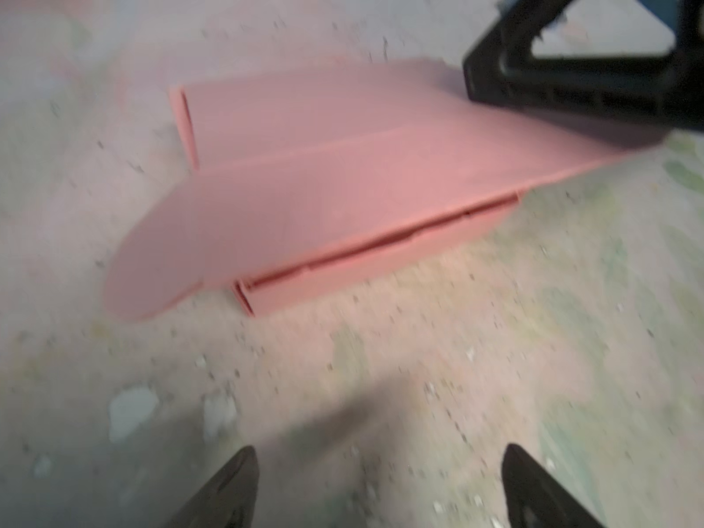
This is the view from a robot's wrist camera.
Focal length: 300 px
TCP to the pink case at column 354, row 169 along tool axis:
47 mm.
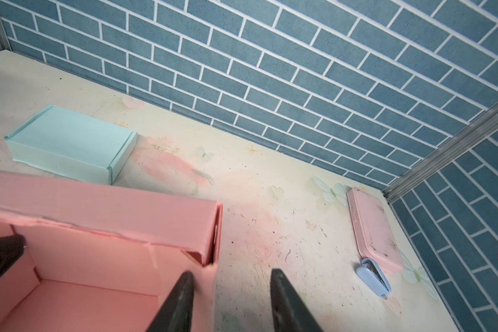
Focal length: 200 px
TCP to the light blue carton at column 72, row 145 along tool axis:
253 mm.
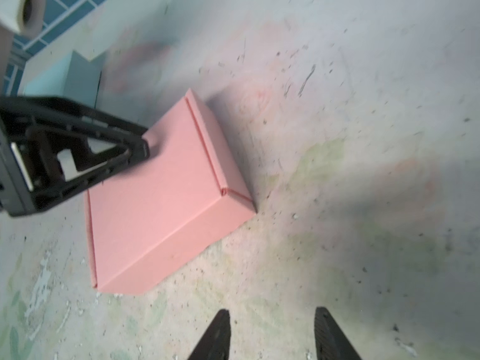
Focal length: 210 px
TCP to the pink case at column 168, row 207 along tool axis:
82 mm.
